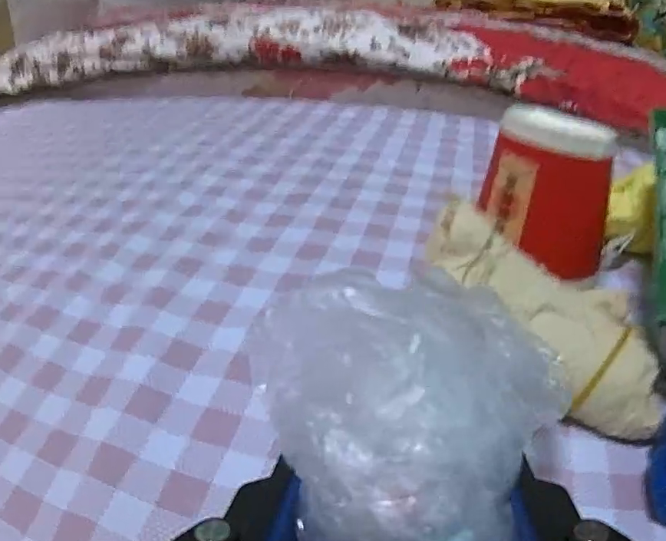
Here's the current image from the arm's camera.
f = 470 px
Weighing the point at 408,123 against the point at 608,462 for camera distance, the nearer is the point at 608,462.
From where the picture was taken, the point at 526,178 is about 178mm away.
The distance from the camera to the point at 635,433 comes out to 134mm.
Measured point to point, the point at 366,349 and the point at 555,502 are 48mm apart.
The direct distance between the point at 526,178 and the point at 635,433 works out to 110mm.
Seen from the camera, of the point at 366,349 and the point at 77,186 the further one is the point at 77,186.
The depth of the point at 555,502 is 75mm.
